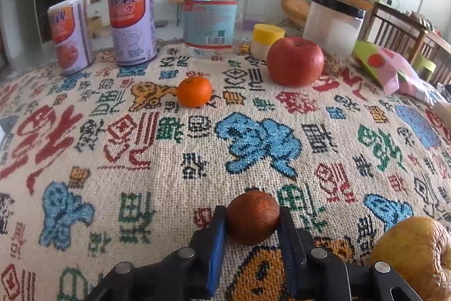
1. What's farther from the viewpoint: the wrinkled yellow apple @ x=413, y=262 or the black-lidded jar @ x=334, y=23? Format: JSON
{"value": "black-lidded jar"}
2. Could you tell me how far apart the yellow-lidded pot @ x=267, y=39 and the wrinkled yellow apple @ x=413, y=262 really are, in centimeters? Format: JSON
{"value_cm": 29.8}
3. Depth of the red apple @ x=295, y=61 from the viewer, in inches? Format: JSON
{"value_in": 8.5}
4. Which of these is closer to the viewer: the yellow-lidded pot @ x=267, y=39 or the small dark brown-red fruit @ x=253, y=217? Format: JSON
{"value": "small dark brown-red fruit"}
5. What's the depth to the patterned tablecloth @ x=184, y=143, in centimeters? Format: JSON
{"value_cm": 16.6}
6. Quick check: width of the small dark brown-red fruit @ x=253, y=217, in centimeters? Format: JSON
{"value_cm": 2.8}
